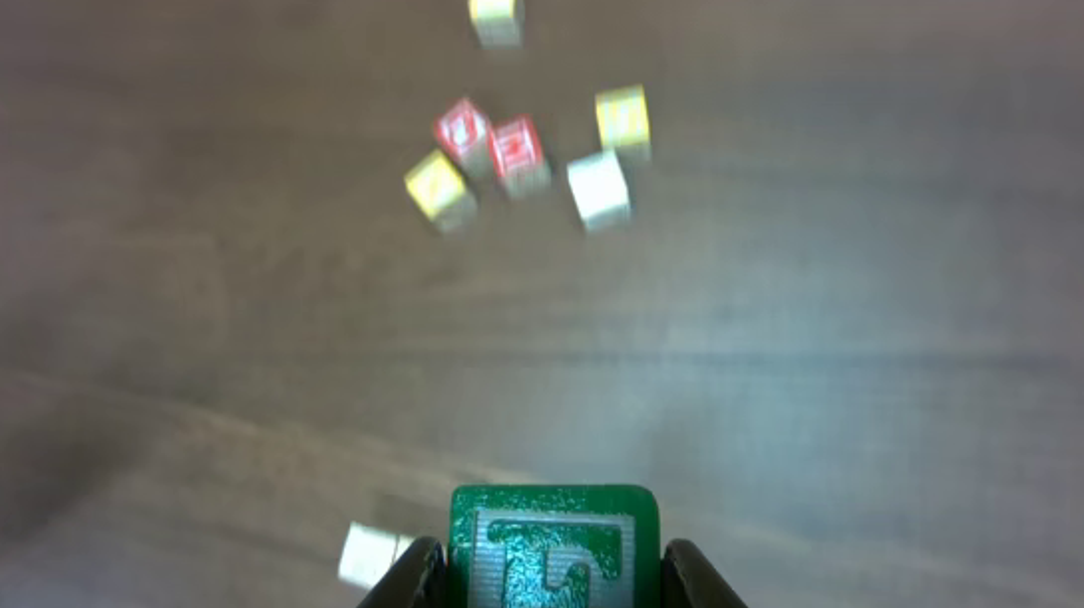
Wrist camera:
Prompt: To get to the yellow-topped cube at (621, 104), which way along the depth axis does the green block at (553, 543) move, closer to the camera or farther from it?
Response: farther

Prompt: Is the yellow-topped cube at (621, 104) wider than 40 mm across? Answer yes or no.
Response: No.

Prompt: With respect to the picture, does the yellow-topped cube at (621, 104) head down or up to reach the green block at (553, 543)?
Response: down

